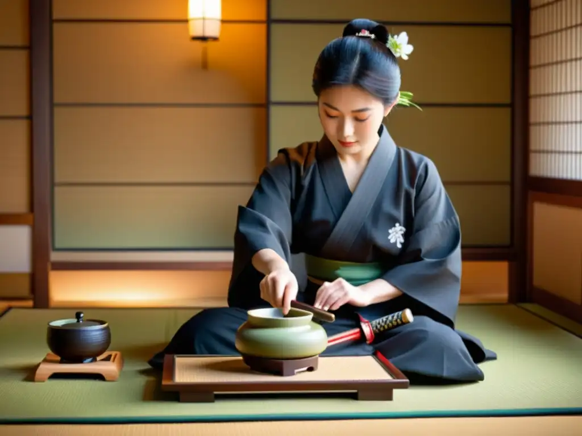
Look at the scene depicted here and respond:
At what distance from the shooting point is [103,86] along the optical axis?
521cm

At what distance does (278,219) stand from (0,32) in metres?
2.63

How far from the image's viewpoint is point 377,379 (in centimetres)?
276

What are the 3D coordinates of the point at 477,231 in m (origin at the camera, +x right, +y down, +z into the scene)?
(1.08, 0.08, 5.30)

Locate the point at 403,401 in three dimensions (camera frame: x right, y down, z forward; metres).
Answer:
(0.34, 0.56, 2.79)

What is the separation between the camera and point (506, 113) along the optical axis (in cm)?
526

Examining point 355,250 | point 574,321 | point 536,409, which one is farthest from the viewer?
point 574,321

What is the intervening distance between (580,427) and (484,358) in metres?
0.87

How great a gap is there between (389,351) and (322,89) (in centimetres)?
92

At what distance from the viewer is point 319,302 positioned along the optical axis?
300 cm

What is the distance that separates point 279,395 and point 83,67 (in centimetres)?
298

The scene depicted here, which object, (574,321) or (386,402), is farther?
(574,321)

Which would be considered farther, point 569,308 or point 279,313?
point 569,308

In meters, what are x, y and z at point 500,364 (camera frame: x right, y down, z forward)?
(0.78, 0.55, 3.41)

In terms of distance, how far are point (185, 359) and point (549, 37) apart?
117 inches

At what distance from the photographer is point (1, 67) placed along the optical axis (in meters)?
5.11

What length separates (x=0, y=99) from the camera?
5.12m

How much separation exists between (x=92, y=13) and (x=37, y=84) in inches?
20.1

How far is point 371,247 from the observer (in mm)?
3273

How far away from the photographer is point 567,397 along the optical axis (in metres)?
2.91

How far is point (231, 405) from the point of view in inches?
107

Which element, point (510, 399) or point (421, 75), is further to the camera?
point (421, 75)

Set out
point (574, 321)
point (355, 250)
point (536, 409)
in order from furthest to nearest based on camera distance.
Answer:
point (574, 321), point (355, 250), point (536, 409)
